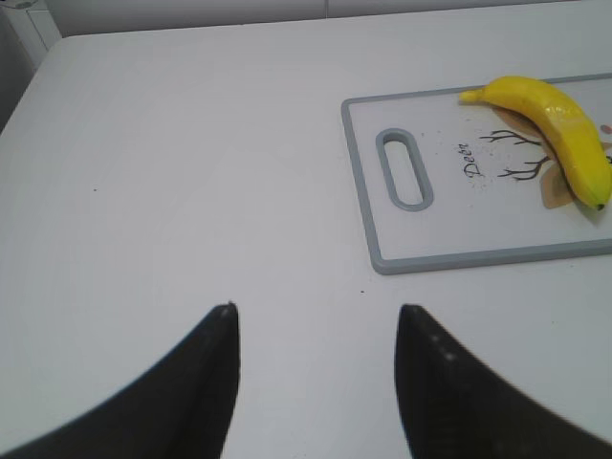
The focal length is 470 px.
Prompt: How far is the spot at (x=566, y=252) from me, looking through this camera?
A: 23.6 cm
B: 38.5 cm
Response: B

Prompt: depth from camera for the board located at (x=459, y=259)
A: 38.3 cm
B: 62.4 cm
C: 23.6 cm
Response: A

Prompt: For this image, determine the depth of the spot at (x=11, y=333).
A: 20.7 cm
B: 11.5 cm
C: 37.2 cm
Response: C

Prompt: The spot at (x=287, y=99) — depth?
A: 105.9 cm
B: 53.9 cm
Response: B

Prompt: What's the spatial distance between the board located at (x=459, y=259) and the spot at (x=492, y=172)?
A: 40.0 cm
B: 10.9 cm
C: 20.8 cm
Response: B

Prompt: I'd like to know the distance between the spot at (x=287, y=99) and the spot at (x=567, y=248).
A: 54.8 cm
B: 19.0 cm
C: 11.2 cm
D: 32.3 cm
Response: D

